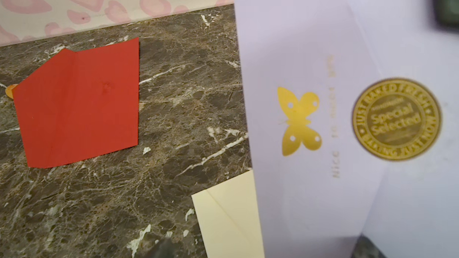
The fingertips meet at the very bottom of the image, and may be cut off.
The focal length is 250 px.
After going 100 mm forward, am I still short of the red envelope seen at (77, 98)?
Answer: yes
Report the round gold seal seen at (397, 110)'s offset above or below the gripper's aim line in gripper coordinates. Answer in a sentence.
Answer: It's 53 mm up in the gripper's frame.
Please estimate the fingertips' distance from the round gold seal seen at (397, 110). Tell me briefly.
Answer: Around 68 mm, I'd say.
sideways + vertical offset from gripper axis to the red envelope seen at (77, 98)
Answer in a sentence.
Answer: The gripper should go 270 mm left and 64 mm down.
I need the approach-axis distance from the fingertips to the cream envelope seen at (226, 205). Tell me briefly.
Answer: Still 141 mm.
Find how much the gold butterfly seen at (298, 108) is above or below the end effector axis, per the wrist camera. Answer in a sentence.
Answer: You need 50 mm up.
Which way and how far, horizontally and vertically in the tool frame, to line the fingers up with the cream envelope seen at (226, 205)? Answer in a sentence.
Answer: Move 39 mm left and 127 mm down.
